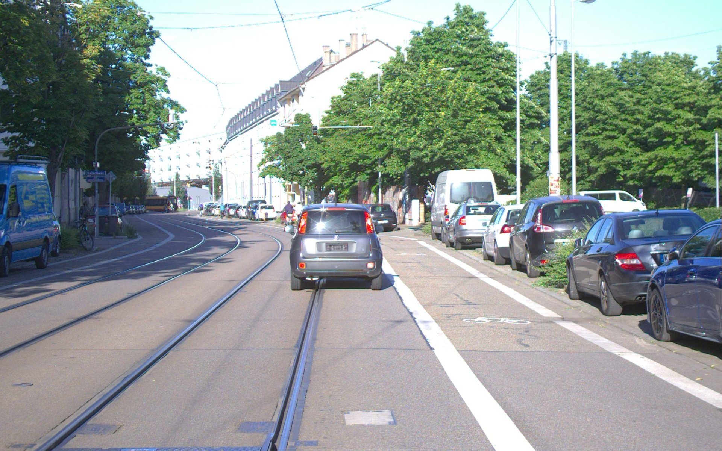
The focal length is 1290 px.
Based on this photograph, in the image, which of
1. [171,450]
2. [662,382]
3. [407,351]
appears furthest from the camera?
[407,351]

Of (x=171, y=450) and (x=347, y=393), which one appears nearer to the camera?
(x=171, y=450)

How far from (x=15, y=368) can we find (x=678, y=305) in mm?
7153

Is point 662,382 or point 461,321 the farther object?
point 461,321

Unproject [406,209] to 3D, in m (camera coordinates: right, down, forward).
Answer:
(2.90, -0.69, 77.61)

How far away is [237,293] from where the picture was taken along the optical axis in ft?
73.4

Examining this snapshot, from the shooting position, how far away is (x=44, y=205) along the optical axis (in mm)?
31372

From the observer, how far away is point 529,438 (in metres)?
8.77

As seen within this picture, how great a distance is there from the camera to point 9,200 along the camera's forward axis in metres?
30.2

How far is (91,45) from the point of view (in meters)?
44.2

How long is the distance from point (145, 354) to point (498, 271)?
677 inches

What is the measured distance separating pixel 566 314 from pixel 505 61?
4916 cm

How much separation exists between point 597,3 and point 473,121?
9.59 m

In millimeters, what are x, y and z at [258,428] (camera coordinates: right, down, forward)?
(-705, 1445, 9025)

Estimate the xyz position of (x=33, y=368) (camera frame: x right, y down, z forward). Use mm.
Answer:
(-3096, 1399, 12282)

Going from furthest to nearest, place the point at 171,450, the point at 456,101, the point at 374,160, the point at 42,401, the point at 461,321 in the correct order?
the point at 374,160
the point at 456,101
the point at 461,321
the point at 42,401
the point at 171,450

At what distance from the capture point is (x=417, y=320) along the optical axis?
17.4 meters

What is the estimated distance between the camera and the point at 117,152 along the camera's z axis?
74.0 meters

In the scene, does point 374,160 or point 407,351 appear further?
point 374,160

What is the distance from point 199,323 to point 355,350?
373 cm

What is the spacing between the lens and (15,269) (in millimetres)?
28692

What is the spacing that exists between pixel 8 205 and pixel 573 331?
17.7m

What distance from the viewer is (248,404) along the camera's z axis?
32.4ft
